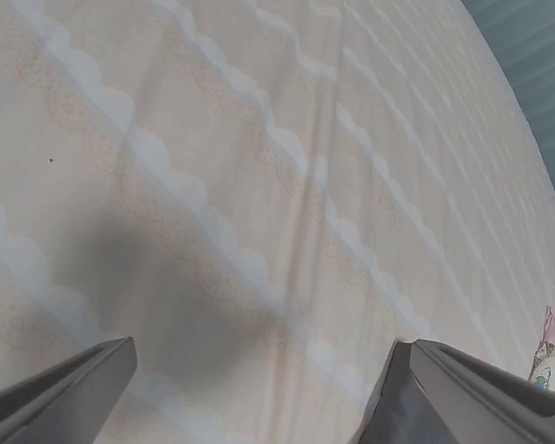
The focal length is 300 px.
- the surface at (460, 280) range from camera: 29 cm
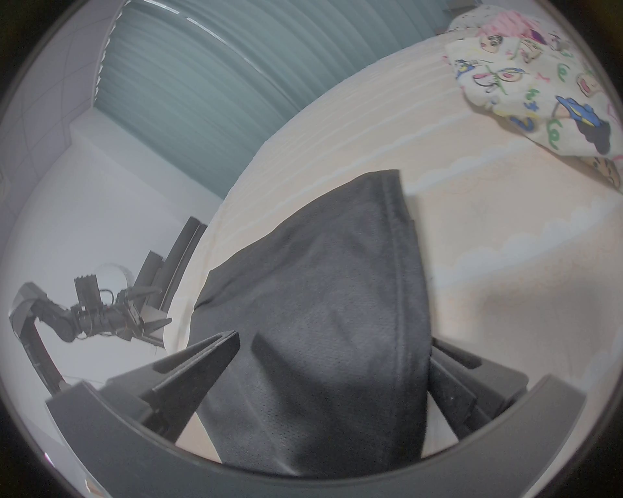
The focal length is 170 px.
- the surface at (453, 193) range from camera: 9 cm
